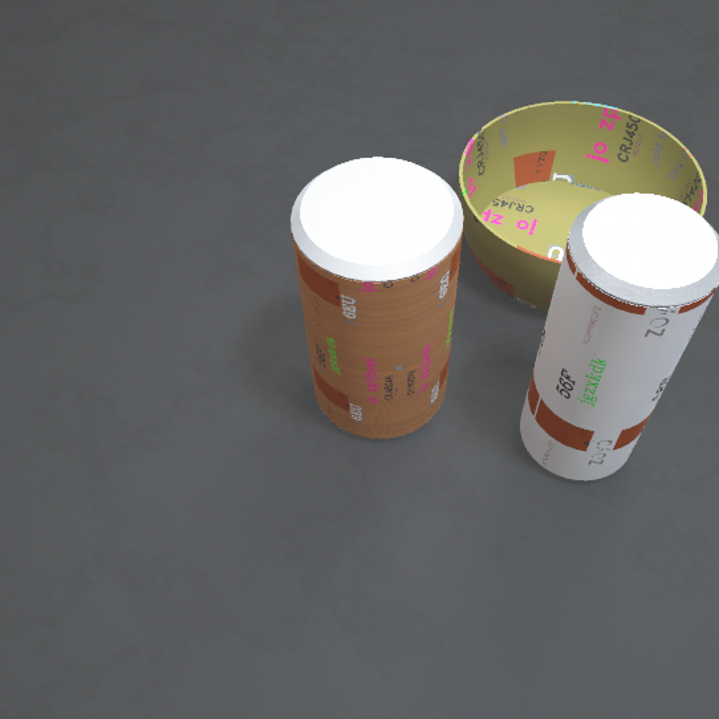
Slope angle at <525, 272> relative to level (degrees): 85
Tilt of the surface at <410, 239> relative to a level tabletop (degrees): 0
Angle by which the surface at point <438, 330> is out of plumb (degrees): 0
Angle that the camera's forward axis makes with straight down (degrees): 36
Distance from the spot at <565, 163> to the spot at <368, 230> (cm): 22.7
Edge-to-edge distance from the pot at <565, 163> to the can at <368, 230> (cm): 4.6
